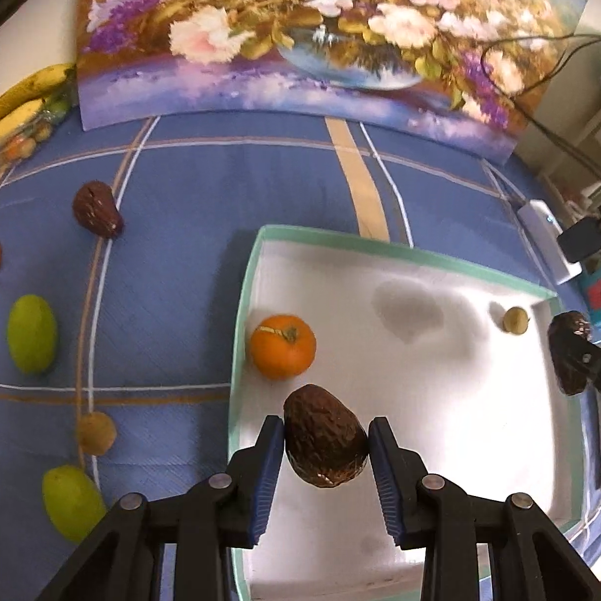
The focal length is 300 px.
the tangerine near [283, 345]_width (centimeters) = 3.5
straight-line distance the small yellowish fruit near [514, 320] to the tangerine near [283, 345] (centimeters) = 19.9
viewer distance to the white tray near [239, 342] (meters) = 0.151
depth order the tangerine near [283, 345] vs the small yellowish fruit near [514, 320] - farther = small yellowish fruit
